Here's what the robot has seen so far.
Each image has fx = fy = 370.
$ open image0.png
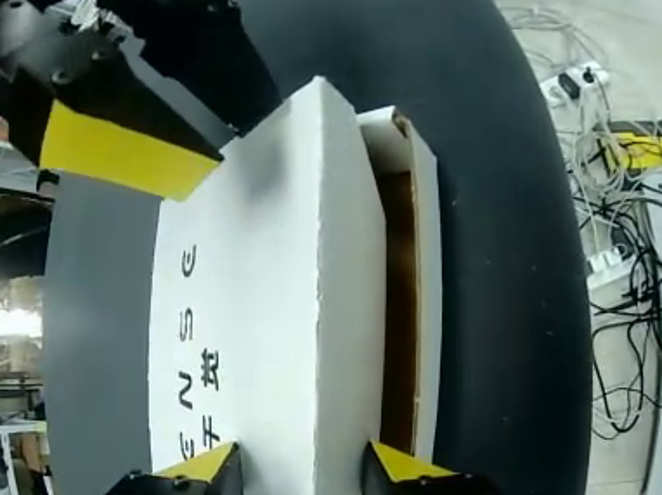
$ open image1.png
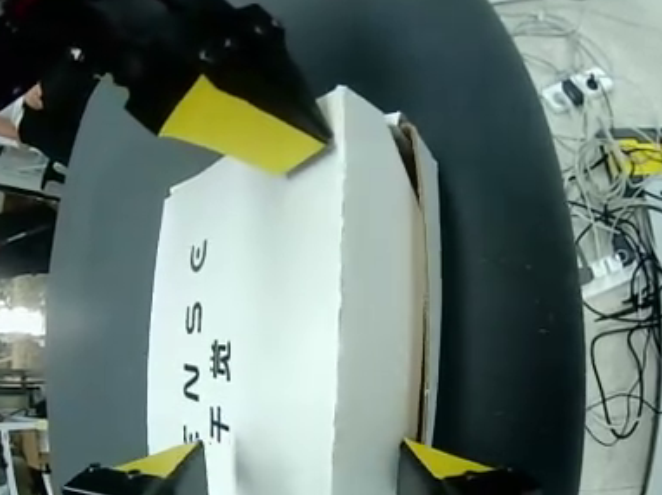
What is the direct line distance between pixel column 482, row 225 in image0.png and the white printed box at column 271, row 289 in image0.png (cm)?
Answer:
8.9 centimetres.
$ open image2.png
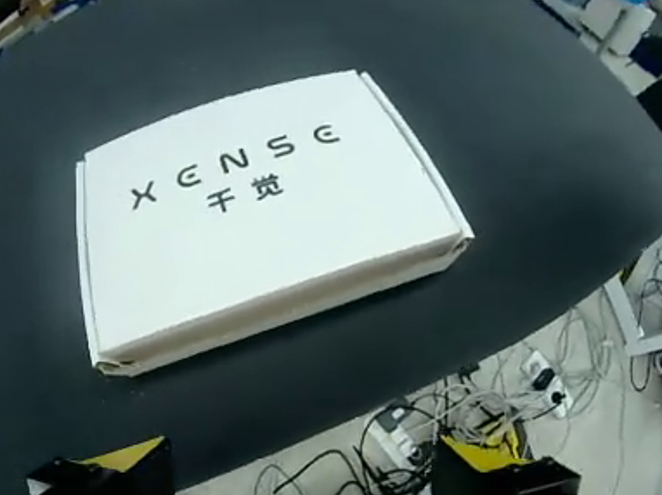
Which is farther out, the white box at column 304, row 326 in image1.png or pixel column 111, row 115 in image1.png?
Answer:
Pixel column 111, row 115 in image1.png.
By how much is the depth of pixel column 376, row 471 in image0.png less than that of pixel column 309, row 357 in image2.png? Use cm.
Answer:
10.0 centimetres.
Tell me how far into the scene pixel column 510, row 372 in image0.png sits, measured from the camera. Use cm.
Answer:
12.1 centimetres.
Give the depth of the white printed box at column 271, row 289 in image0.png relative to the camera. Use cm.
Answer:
10.8 centimetres.
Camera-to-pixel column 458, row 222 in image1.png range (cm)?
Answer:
15.2 centimetres.
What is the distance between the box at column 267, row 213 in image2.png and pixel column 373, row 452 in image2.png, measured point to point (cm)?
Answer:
84.7 centimetres.
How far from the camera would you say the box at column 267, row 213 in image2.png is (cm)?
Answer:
17.7 centimetres.
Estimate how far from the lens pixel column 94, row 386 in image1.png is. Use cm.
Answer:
33.0 centimetres.
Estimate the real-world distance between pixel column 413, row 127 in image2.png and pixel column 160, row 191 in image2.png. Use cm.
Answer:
19.1 centimetres.
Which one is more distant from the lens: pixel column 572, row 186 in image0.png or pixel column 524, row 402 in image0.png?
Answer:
Pixel column 572, row 186 in image0.png.
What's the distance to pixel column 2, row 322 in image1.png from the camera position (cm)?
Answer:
281.6 centimetres.
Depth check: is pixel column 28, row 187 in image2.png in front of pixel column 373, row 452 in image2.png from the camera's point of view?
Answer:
Yes.
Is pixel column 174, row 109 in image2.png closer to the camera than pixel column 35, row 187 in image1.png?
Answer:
Yes.
